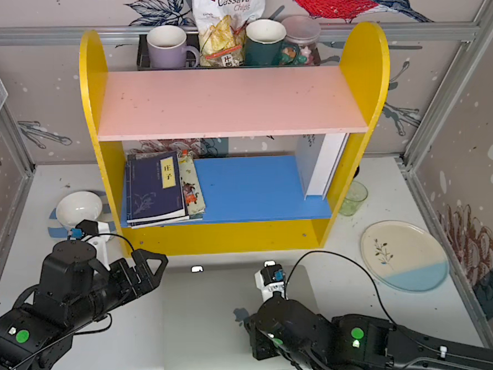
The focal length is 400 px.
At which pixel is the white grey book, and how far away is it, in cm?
(328, 160), 85.8 cm
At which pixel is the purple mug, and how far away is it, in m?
(169, 49), 0.826 m
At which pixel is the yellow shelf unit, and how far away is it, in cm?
(220, 144), 124.4 cm
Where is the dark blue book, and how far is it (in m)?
(154, 194), 0.929 m
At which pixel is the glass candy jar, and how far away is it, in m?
(302, 31), 0.858 m
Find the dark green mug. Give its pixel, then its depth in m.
(264, 36), 0.864 m
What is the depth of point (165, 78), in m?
0.853
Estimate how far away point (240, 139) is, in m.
1.234
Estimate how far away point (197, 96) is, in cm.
79.2
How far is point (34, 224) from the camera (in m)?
1.066
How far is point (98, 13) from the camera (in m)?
0.926
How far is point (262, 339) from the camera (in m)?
0.655
